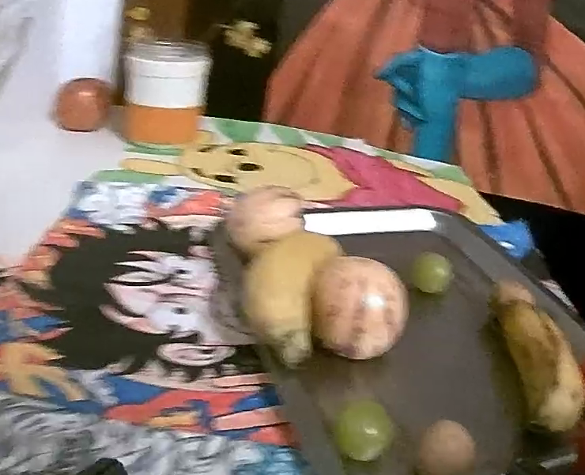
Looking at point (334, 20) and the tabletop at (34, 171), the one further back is point (334, 20).
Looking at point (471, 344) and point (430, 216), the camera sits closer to point (471, 344).
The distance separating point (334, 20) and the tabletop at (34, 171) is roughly 53.2 cm.
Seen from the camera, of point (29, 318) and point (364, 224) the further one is point (364, 224).
